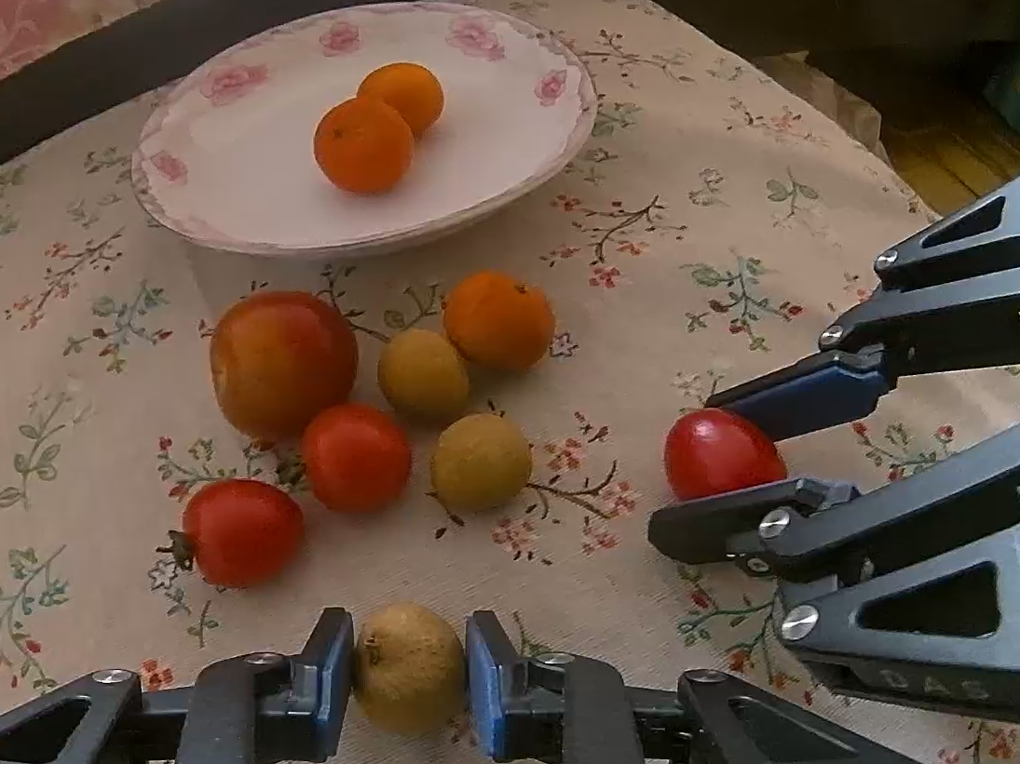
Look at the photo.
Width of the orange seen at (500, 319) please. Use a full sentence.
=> The orange seen at (500, 319) is roughly 1.3 inches across.
